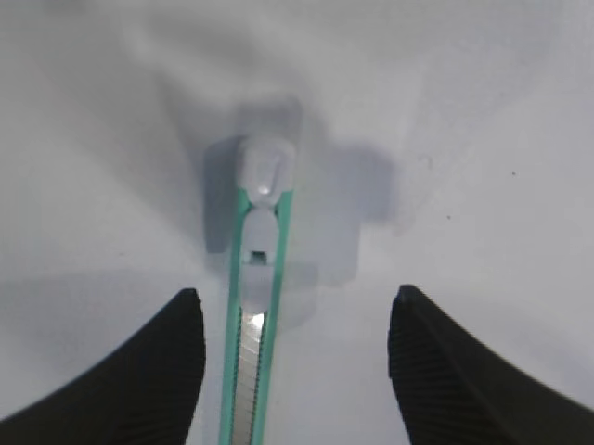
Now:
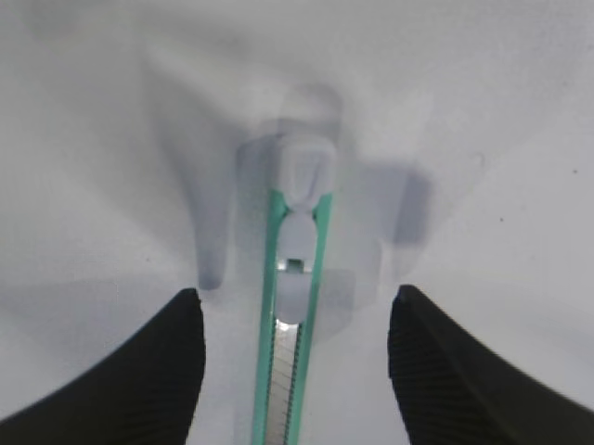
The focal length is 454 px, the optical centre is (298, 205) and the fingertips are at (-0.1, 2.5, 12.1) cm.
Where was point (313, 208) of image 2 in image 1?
[274, 204]
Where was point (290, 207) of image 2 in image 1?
[253, 203]
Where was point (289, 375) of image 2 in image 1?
[254, 363]
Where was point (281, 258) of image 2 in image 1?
[246, 251]
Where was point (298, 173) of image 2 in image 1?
[260, 172]
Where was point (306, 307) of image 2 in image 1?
[270, 297]
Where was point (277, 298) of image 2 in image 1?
[243, 288]
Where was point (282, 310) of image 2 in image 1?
[247, 300]
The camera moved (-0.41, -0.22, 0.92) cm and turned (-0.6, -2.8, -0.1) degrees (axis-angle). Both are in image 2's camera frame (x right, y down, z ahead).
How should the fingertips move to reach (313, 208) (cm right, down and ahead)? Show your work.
Match in image 1: (274, 204)
Lens distortion: small
Corrected for the turn = (274, 204) rotated by (0.6, 2.8, 0.1) degrees = (296, 199)
Parallax in x = 296 - 313 = -17 px
Pixels from centre = 296 - 298 = -2 px
Depth = (focal length · move right - pixels from centre · move ahead) / parallax = (454 · (-0.41) - (-2) · 0.92) / (-17) = (-186.14 - (-1.84)) / (-17) = -184.3 / (-17) = 10.8 cm
Right of the camera = (x - centre x) · depth / focal length = (313 - 298) · 10.8 / 454 = 0.4 cm
Down from the camera = (y - centre y) · depth / focal length = (208 - 205) · 10.8 / 454 = 0.1 cm
From the fingertips = (right, down, depth) - fingertips = (0.4, 0.1, 10.8) - (-0.1, 2.5, 12.1) = (0.5, -2.4, -1.3) cm
Between the fingers? no
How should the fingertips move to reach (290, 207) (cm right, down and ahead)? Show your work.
Match in image 1: (253, 203)
Lens distortion: small
Corrected for the turn = (253, 203) rotated by (0.6, 2.8, 0.1) degrees = (275, 198)
Parallax in x = 275 - 290 = -15 px
Pixels from centre = 275 - 298 = -23 px
Depth = (focal length · move right - pixels from centre · move ahead) / parallax = (454 · (-0.41) - (-23) · 0.92) / (-15) = (-186.14 - (-21.16)) / (-15) = -164.98 / (-15) = 11.0 cm
Right of the camera = (x - centre x) · depth / focal length = (290 - 298) · 11.0 / 454 = -0.2 cm
Down from the camera = (y - centre y) · depth / focal length = (207 - 205) · 11.0 / 454 = 0.0 cm
From the fingertips = (right, down, depth) - fingertips = (-0.2, 0.0, 11.0) - (-0.1, 2.5, 12.1) = (-0.1, -2.5, -1.1) cm
Between the fingers? no
